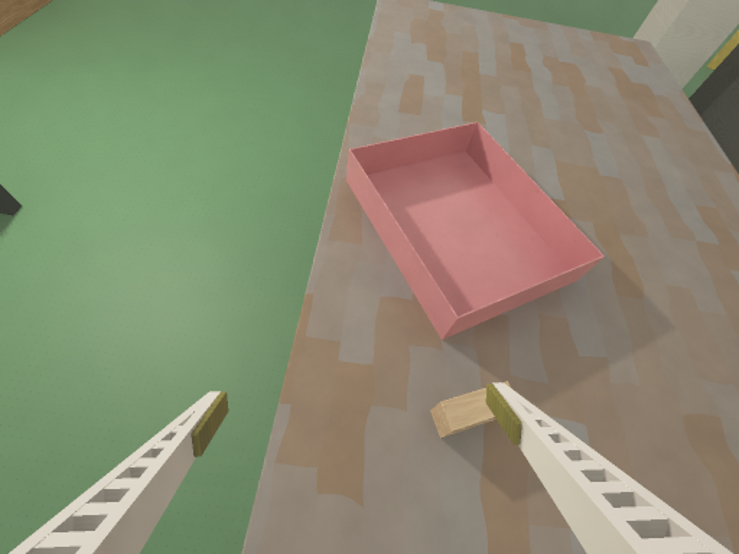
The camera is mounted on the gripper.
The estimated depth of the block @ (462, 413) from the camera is 14 inches.
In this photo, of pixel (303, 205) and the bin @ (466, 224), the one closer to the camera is the bin @ (466, 224).
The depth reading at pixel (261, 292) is 47 inches.
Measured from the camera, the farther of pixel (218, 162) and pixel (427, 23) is pixel (218, 162).
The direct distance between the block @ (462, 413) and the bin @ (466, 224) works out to 12 inches.
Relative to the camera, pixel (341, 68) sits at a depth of 79 inches.
